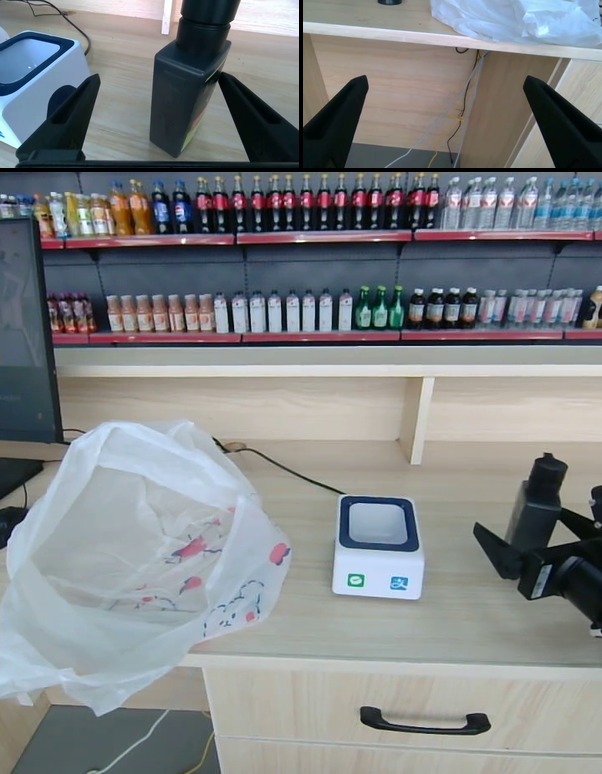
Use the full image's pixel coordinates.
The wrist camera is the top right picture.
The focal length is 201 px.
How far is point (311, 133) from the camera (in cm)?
8.3
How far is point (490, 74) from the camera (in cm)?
74.5
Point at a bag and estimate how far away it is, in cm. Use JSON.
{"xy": [513, 6], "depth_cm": 24.2}
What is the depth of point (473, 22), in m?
0.307
